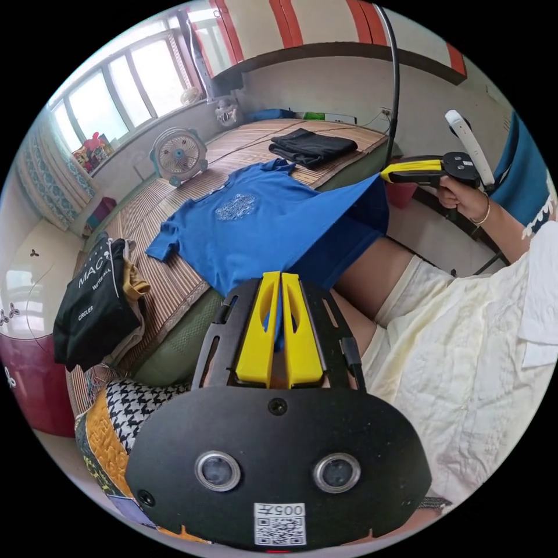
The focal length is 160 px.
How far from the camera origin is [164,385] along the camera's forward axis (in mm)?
357

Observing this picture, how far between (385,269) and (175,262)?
2.005 feet

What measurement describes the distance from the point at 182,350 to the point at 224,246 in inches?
13.06

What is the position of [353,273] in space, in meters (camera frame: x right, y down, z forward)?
(0.161, -0.018, 0.345)

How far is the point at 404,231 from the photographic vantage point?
1.08 meters

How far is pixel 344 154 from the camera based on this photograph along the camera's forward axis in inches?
24.74

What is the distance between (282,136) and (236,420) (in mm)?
1103

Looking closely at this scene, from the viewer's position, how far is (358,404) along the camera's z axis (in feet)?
0.15

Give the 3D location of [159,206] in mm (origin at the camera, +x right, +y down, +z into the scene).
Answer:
(-693, -430, 720)

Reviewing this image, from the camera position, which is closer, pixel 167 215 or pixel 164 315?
pixel 164 315

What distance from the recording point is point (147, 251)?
0.53 m

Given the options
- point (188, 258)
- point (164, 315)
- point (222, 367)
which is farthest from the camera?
point (188, 258)

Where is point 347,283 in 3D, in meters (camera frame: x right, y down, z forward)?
(0.152, 0.004, 0.353)

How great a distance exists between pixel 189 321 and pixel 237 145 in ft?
4.04

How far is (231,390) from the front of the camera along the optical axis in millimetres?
50

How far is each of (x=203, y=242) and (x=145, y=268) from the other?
0.937 feet

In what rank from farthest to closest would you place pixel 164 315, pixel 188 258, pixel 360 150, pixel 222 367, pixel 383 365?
pixel 360 150 > pixel 188 258 > pixel 164 315 > pixel 383 365 > pixel 222 367

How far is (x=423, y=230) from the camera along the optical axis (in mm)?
1062

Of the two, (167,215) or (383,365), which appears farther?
(167,215)

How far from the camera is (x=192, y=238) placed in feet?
1.67

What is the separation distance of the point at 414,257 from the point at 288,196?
17.35 inches

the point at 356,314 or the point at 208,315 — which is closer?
the point at 356,314

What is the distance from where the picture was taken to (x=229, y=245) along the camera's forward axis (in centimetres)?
47.3
